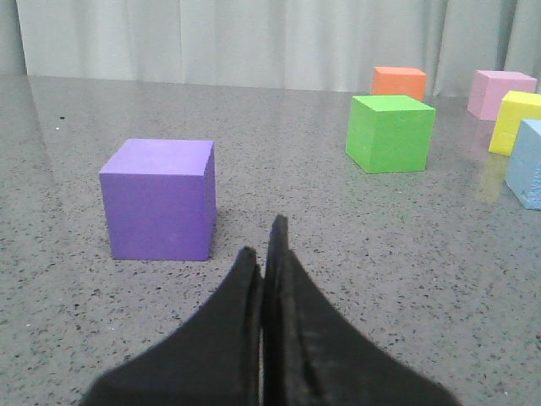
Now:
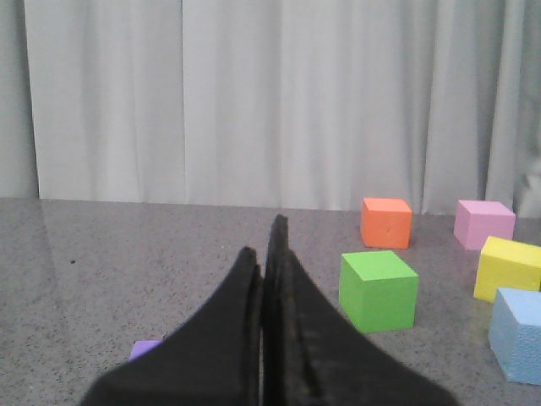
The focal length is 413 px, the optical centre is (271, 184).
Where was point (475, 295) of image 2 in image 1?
[490, 149]
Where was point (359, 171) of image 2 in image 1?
[370, 47]
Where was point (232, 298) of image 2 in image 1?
on the gripper
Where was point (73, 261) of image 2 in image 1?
[63, 119]
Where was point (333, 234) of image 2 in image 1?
[339, 108]
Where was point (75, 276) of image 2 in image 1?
[65, 129]
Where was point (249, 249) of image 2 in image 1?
on the gripper
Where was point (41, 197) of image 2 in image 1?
[29, 74]
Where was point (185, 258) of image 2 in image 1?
[182, 120]
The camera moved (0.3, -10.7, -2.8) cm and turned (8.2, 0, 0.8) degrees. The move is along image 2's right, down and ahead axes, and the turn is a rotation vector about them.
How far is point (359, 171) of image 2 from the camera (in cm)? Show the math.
Same point in image 1: (370, 47)
Lens distortion: small
With the camera's turn undone = (370, 47) rotated by (-8.2, 0, -0.8) degrees = (365, 109)
Disparity in y = 109 - 171 = -62 px
Pixels from centre = 109 - 184 = -75 px
Depth = (focal length * move down - pixels from centre * move ahead) / disparity = (413 * (-10.7) - (-75) * (-2.8)) / (-62) = (-4419.1 - 210) / (-62) = -4629.1 / (-62) = 74.7 cm
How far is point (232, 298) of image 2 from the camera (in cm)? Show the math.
Same point in image 1: it moves with the camera, so can't triangulate
Depth: about 9.0 cm
